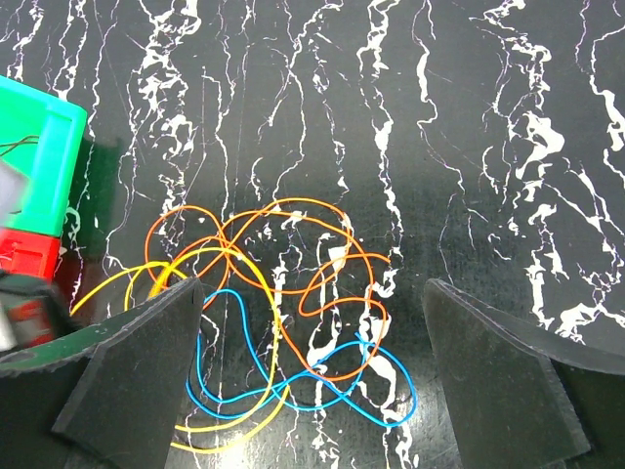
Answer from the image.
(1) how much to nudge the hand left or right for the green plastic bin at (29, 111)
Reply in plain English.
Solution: Seen from the wrist camera, the green plastic bin is offset from the fingertips by 25.0 cm to the left.
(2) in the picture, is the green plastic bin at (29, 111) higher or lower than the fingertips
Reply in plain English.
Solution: The green plastic bin at (29, 111) is higher in the picture.
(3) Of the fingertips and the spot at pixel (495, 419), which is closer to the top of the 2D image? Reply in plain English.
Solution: The fingertips are closer to the top edge than the spot at pixel (495, 419).
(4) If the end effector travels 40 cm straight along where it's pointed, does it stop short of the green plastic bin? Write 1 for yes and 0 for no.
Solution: 0
